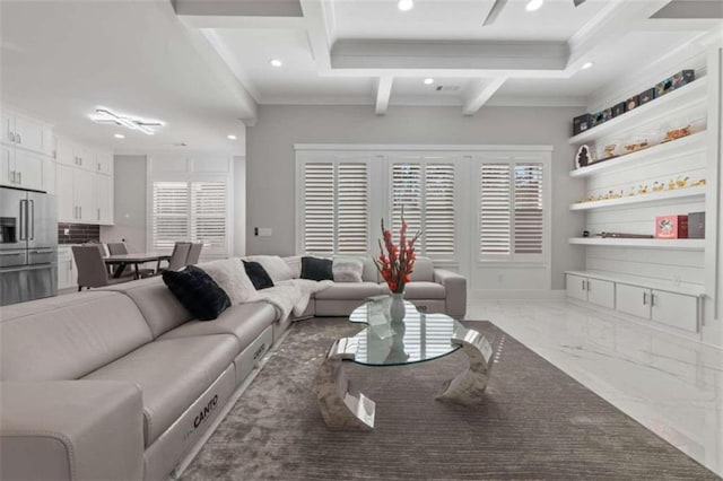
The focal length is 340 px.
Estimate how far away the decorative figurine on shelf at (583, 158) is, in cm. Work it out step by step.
Endpoints: (583, 144), (582, 167)
Actual span ≈ 35.0 cm
Span in the image = √((583 − 582)² + (167 − 144)²) = 23 px
Distance from the camera = focal length × actual span ÷ span in the image = 340 × 35.0 ÷ 23 = 517.4 cm
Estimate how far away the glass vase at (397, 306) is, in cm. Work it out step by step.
Endpoints: (398, 293), (397, 322)
Actual span ≈ 21.6 cm
Span in the image = √((398 − 397)² + (322 − 293)²) = 29 px
Distance from the camera = focal length × actual span ÷ span in the image = 340 × 21.6 ÷ 29 = 253.2 cm
